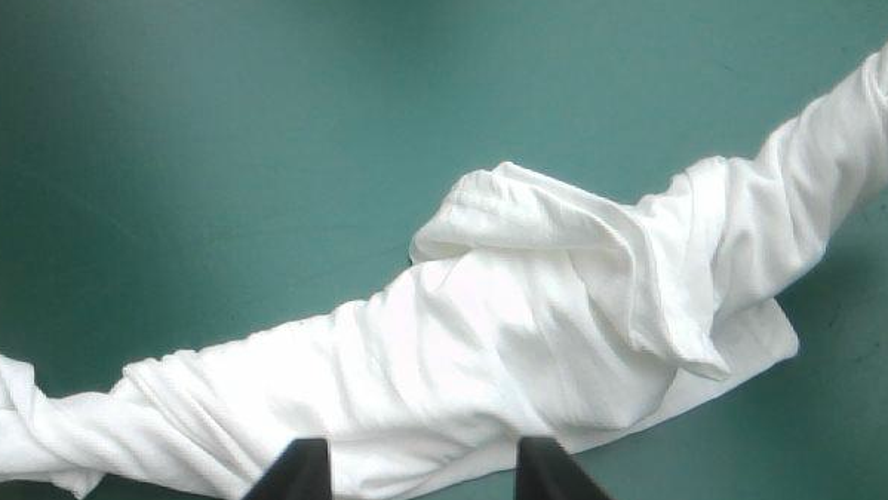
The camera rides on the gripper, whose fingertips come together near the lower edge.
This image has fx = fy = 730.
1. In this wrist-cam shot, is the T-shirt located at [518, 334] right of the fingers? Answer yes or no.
yes
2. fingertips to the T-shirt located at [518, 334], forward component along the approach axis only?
about 7.7 inches
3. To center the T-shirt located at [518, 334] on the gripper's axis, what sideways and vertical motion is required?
1.7 inches to the right and 2.3 inches down
